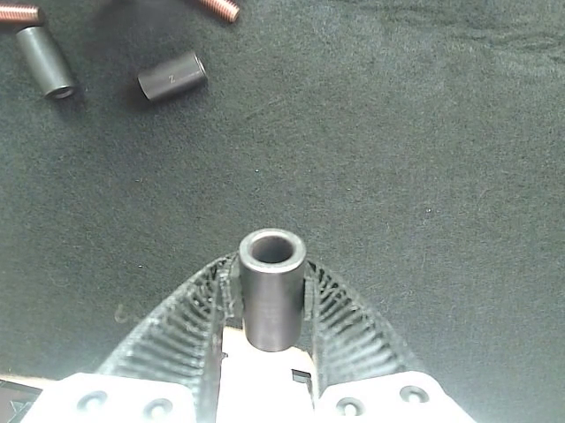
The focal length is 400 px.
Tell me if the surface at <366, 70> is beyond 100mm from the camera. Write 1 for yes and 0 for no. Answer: 1
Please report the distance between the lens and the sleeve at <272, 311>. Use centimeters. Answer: 12.0cm from the camera.
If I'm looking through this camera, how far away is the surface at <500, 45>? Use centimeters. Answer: 24.1cm, roughly.
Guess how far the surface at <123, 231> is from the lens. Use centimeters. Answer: Looks like 24.2cm.
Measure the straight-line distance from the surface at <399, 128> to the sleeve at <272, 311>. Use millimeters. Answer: Roughly 164mm in a straight line.
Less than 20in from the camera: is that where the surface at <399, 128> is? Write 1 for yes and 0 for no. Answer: 1
